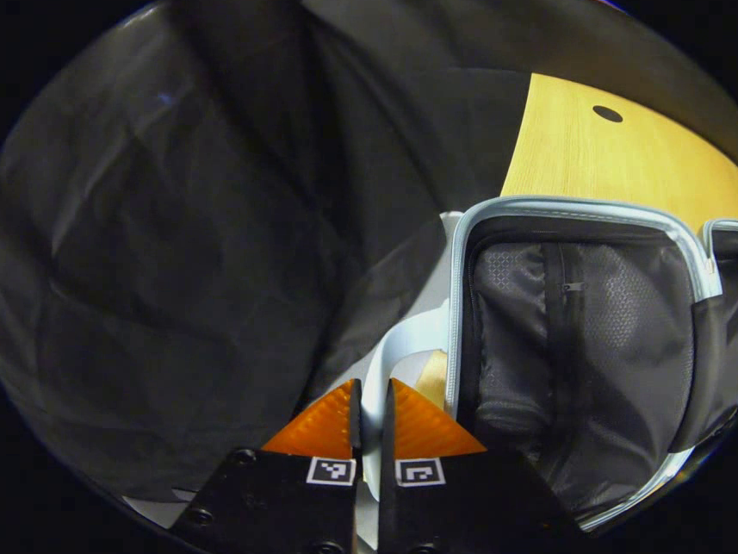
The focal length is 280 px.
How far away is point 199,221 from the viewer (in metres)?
0.324

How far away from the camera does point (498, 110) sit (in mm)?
474

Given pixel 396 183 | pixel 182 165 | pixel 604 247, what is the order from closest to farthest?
pixel 604 247, pixel 182 165, pixel 396 183

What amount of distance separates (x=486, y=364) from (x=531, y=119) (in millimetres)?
354

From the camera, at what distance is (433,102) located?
50.6 cm

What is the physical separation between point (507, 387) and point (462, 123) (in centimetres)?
66.1

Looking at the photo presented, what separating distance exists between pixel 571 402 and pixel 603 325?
0.060 meters

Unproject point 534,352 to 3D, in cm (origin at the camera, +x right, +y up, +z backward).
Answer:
(10.4, -5.5, -14.6)

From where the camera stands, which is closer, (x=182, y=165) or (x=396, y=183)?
(x=182, y=165)

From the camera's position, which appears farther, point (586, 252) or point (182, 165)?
point (182, 165)

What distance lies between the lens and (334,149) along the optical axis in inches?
19.33

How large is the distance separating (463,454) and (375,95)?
68.0 centimetres

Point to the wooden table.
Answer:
(603, 167)

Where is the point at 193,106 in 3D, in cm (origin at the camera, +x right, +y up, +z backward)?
(-22.3, 24.0, -22.6)

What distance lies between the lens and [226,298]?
1.368 feet

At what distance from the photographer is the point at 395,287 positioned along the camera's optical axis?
82.0 centimetres

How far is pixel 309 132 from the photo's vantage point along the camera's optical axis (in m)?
0.418

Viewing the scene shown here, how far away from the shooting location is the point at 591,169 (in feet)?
0.696
